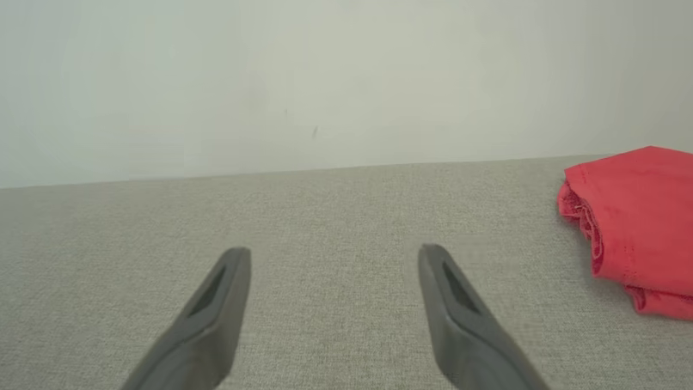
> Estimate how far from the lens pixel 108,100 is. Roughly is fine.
Somewhere near 648 mm.
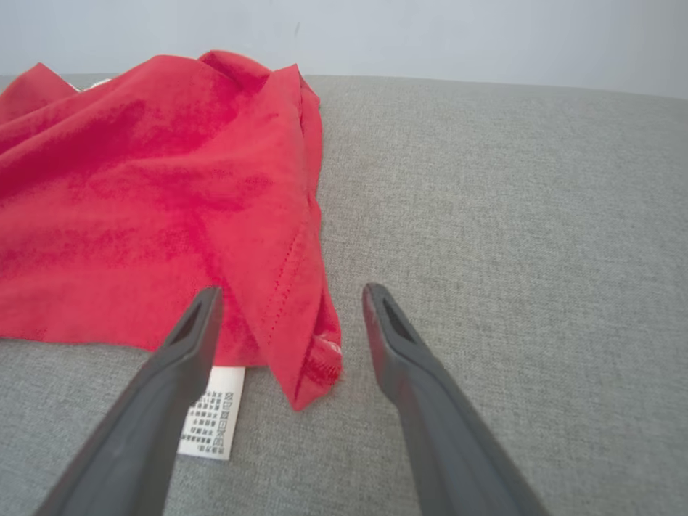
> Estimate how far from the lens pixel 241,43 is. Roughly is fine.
Somewhere near 498 mm.
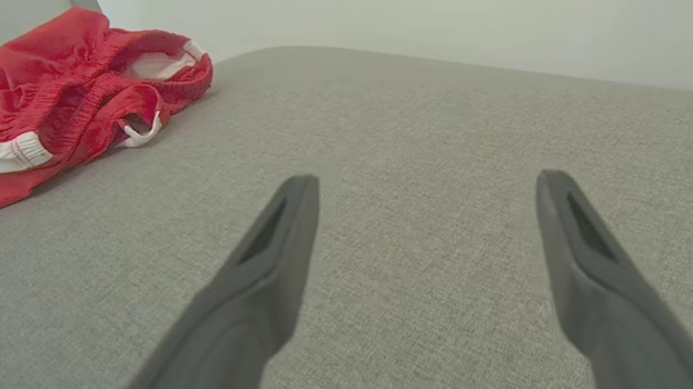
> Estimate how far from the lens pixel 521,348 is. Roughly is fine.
Somewhere near 205 mm.
